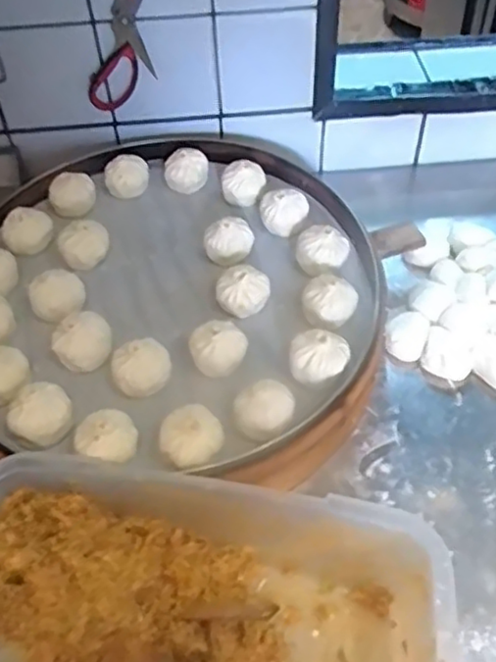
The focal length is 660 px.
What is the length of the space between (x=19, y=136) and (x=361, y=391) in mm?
605

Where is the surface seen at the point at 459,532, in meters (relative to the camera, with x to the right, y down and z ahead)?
(0.212, 0.200, 0.678)

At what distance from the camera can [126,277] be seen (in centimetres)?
82.3

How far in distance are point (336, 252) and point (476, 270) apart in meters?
0.201

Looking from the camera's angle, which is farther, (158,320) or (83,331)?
(158,320)

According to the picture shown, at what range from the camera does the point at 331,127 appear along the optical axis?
954 millimetres

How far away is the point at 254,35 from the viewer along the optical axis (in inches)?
32.93

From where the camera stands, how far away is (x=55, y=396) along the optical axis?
66.2 centimetres

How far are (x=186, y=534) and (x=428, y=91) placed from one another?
2.262 ft

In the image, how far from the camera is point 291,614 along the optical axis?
0.633m

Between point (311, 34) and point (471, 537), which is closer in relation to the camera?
point (471, 537)

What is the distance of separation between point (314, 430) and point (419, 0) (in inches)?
94.08

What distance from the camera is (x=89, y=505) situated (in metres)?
0.627

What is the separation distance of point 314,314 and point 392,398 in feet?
0.470

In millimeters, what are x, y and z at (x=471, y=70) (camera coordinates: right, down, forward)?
(338, -394, 965)

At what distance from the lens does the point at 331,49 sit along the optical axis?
862mm

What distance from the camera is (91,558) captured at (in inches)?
22.16

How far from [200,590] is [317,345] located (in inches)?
9.98

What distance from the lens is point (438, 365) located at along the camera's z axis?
78.7 cm

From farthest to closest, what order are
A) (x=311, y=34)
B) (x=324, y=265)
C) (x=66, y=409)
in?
(x=311, y=34)
(x=324, y=265)
(x=66, y=409)

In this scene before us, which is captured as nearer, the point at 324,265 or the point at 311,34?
the point at 324,265

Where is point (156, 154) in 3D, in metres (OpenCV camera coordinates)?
(-0.130, -0.250, 0.921)

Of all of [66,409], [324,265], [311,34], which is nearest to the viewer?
[66,409]
